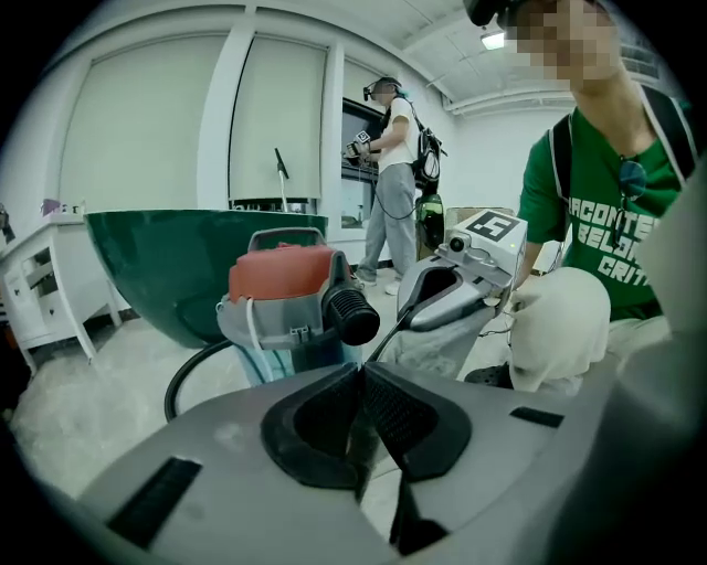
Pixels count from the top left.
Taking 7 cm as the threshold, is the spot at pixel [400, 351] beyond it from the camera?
Yes.
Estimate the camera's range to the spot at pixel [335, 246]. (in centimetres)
145.3 cm.
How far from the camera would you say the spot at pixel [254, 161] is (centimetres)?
104.5 cm.
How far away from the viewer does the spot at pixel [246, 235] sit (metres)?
0.559 m.
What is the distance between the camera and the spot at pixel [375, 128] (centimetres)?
156.9 cm.
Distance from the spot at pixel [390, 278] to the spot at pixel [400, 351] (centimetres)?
143.4 cm.
